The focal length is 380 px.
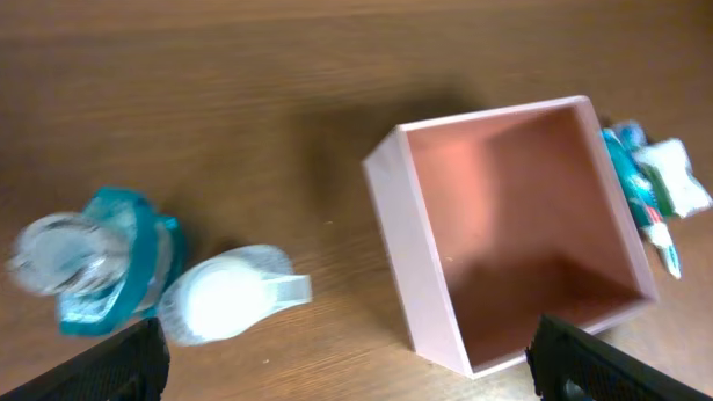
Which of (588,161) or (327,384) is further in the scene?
(588,161)

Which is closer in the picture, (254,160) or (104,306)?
(104,306)

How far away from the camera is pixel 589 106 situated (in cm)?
34.5

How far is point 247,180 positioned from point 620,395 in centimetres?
31.7

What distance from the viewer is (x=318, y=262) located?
0.343 m

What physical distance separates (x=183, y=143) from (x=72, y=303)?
0.189 m

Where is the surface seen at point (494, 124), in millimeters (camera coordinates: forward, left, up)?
(353, -129, 71)

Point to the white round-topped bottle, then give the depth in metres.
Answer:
(230,298), 0.168 metres

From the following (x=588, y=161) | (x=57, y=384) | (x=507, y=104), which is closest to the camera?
(x=57, y=384)

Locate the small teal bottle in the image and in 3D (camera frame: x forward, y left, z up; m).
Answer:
(97, 267), at (0.154, 0.108, -0.028)

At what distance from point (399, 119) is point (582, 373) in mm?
343

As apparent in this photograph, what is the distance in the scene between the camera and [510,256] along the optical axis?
0.396m

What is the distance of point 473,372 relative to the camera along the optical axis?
265 mm

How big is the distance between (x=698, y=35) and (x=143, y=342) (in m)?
0.774

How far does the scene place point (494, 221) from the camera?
0.400 m

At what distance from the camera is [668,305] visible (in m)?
0.438

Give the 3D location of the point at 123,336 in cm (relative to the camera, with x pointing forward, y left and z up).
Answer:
(7.9, 5.0, -2.9)

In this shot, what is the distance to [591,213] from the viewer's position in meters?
0.360

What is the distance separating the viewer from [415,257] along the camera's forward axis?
30.2 cm
